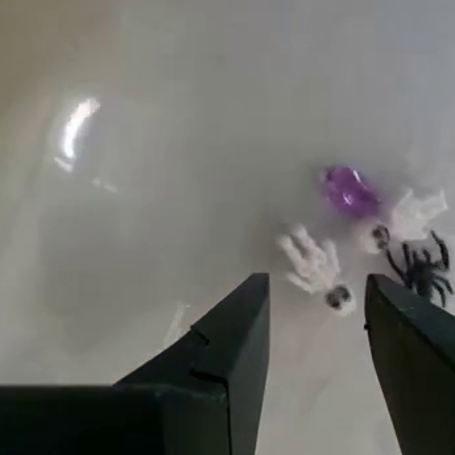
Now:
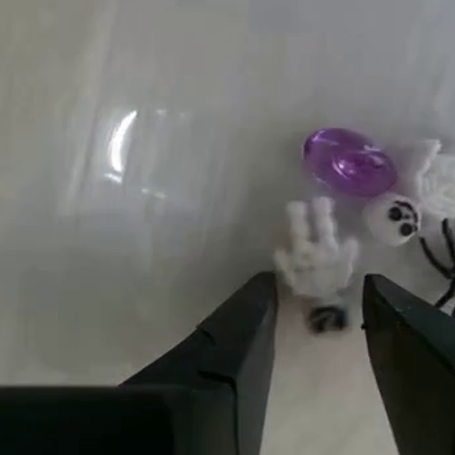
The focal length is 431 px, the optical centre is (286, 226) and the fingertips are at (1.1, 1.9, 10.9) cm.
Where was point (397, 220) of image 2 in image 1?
[377, 238]
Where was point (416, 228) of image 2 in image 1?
[387, 244]
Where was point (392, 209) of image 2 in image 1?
[375, 230]
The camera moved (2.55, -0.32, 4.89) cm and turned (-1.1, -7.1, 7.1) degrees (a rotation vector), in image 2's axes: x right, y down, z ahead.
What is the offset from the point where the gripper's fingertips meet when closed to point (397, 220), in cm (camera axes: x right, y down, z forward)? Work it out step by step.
Same point in image 1: (377, 238)
Lens distortion: small
Without the rotation = (377, 238) rotated by (1.1, 7.1, -7.1) degrees = (435, 215)
Shift in x = 435 - 397 = 38 px
Pixels from centre = 435 - 286 = 149 px
Depth = (focal length * move right - pixels from centre * move ahead) / shift = (431 * 2.55 - 149 * 4.89) / 38 = (1099.05 - 728.61) / 38 = 370.44 / 38 = 9.7 cm
Right of the camera = (x - centre x) * depth / focal length = (397 - 286) * 9.7 / 431 = 2.5 cm
Down from the camera = (y - centre y) * depth / focal length = (220 - 226) * 9.7 / 431 = -0.1 cm
From the fingertips = (right, down, depth) - fingertips = (2.5, -0.1, 9.7) - (1.1, 1.9, 10.9) = (1.4, -2.0, -1.2) cm
Would closing now pinch that exact spot? no
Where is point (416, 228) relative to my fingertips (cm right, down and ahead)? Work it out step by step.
Same point in image 1: (387, 244)
Lens distortion: small
Without the rotation = (387, 244) rotated by (1.1, 7.1, -7.1) degrees = (446, 220)
Shift in x = 446 - 416 = 30 px
Pixels from centre = 446 - 286 = 160 px
Depth = (focal length * move right - pixels from centre * move ahead) / shift = (431 * 2.55 - 160 * 4.89) / 30 = (1099.05 - 782.4) / 30 = 316.65 / 30 = 10.6 cm
Right of the camera = (x - centre x) * depth / focal length = (416 - 286) * 10.6 / 431 = 3.2 cm
Down from the camera = (y - centre y) * depth / focal length = (228 - 226) * 10.6 / 431 = 0.0 cm
From the fingertips = (right, down, depth) - fingertips = (3.2, 0.0, 10.6) - (1.1, 1.9, 10.9) = (2.1, -1.9, -0.3) cm
Would closing now pinch that exact spot? maybe
